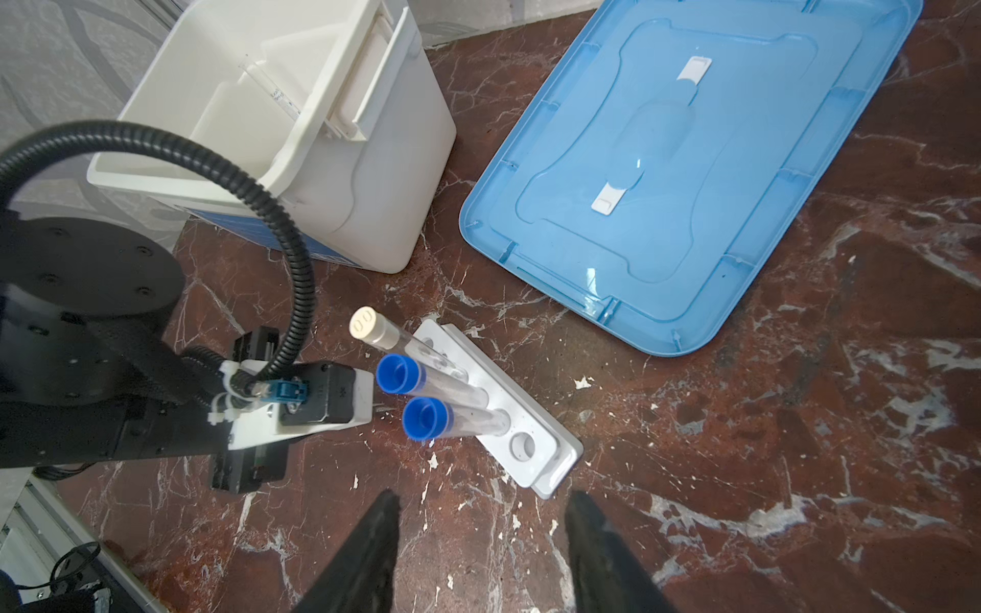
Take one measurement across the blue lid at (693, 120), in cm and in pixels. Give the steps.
True span ≈ 26.3 cm
Edges: (573, 42), (807, 195)
Span in the image = √((807 − 573)² + (195 − 42)²) = 280 px
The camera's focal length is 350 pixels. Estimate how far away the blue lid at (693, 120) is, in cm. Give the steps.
Depth = focal length × true span ÷ span in the image = 350 × 26.3 ÷ 280 = 32.9 cm
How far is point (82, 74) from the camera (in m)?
0.54
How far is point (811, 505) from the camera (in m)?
0.20
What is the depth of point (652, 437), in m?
0.25
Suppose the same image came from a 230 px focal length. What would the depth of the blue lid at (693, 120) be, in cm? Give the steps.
Depth = focal length × true span ÷ span in the image = 230 × 26.3 ÷ 280 = 21.6 cm
